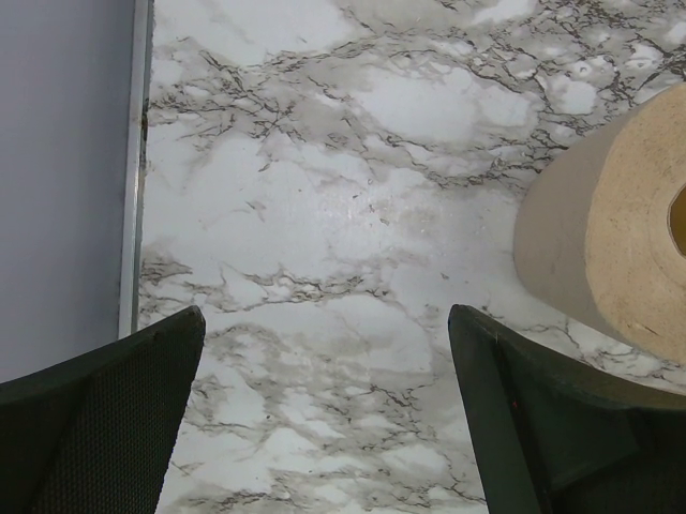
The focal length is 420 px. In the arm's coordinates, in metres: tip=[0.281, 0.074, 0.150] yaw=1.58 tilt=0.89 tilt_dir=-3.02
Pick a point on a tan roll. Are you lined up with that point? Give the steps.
Tan roll: at (601, 227)
Going straight down, the gripper lands at: (362, 290)
Error right in the image ≈ 0.105 m
Error up in the image ≈ 0.031 m
Image right, in the arm's axes = (cos(yaw), sin(yaw)) = (cos(1.58), sin(1.58)) = (-0.009, 1.000)
Image up, in the arm's axes = (-sin(yaw), cos(yaw)) = (-1.000, -0.009)
Move = error right · image right + error up · image up = 0.105 · (-0.009, 1.000) + 0.031 · (-1.000, -0.009) = (-0.032, 0.105) m
Goal = tip + move = (0.281, 0.074) + (-0.032, 0.105) = (0.249, 0.179) m
Length of the move = √((-0.032)² + 0.105²) = 0.110 m
Lined up (within 0.02 m)? 0.110 ≥ 0.02, so no
